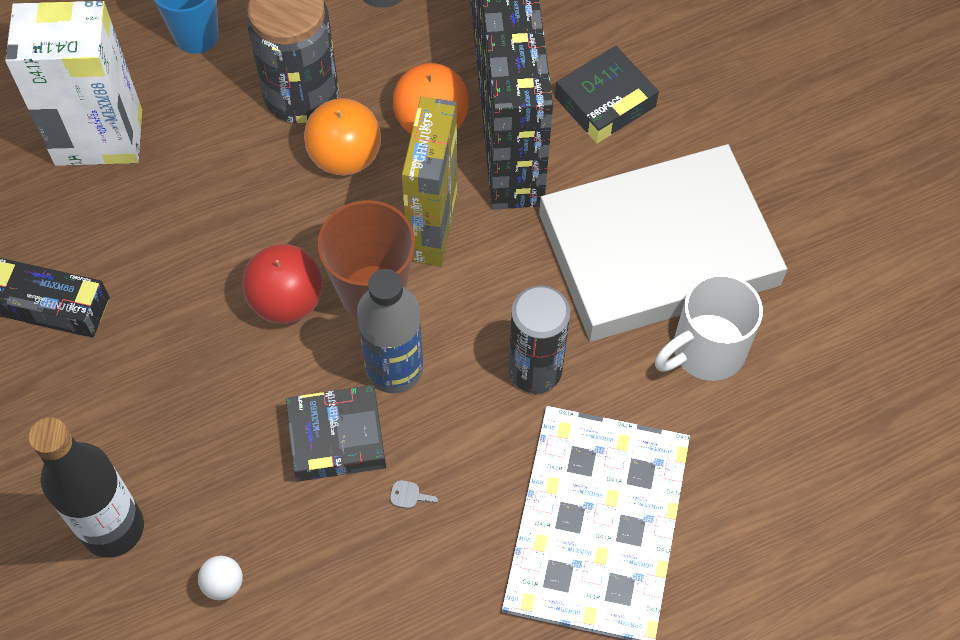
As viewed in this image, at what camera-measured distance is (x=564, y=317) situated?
1.319 metres

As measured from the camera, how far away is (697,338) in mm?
1375

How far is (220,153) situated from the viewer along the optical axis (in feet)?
5.089

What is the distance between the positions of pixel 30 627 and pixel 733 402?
690 mm

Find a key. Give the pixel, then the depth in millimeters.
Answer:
[408,495], 1381 millimeters

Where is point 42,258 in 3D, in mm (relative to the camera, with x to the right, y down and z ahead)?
(-445, -63, 1494)

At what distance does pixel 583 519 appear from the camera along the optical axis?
1364mm

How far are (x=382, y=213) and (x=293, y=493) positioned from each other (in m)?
0.280

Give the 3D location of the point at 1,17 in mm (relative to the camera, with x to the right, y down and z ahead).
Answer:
(-531, -336, 1628)

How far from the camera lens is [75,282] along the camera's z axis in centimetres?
143.9

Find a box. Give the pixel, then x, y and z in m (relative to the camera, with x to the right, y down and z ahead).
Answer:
(335, 433), at (-0.136, 0.107, 1.382)

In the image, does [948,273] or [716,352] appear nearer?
[716,352]

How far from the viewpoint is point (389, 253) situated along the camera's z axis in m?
1.462

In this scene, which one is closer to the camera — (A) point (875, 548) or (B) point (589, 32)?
(A) point (875, 548)

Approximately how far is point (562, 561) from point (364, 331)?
278 millimetres

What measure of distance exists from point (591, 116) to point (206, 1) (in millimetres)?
420

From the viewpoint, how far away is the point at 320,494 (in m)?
1.385

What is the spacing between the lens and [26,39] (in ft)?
4.551
